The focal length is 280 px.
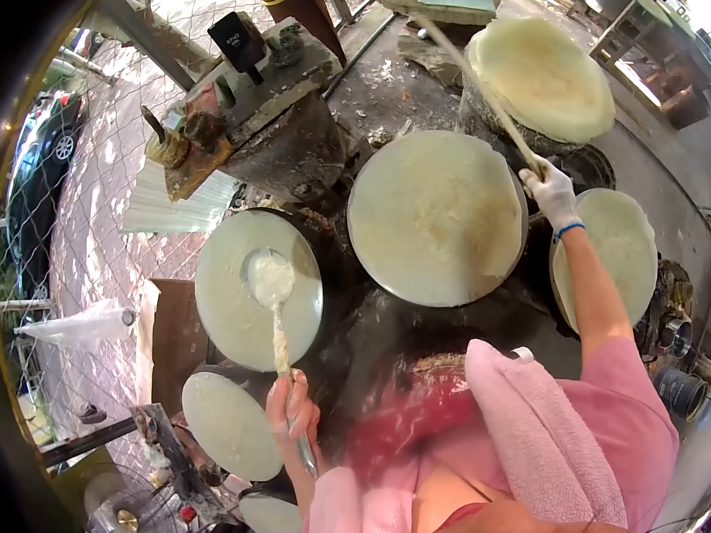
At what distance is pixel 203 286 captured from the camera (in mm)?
673

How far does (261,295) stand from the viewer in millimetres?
423

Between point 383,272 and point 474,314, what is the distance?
0.857 m

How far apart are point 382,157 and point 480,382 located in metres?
0.489

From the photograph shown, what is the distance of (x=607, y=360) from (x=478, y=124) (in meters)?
0.711

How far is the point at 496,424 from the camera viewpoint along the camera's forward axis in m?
0.204

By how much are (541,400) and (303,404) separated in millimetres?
279

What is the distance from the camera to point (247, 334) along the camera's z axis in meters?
0.635

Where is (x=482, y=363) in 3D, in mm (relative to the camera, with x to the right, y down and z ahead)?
(157, 123, 312)

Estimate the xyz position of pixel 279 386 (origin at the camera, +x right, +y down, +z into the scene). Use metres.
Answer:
(-0.103, 0.151, 0.331)

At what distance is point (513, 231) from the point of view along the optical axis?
0.520 meters

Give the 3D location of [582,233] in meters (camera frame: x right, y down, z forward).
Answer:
(0.359, -0.062, 0.341)

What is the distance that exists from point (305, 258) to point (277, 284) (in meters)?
0.196

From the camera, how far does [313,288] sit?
0.603 metres

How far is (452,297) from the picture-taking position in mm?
548

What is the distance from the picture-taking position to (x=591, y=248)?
323 millimetres

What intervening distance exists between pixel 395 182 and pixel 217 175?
3.121ft

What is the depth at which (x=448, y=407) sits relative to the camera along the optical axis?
0.271 metres
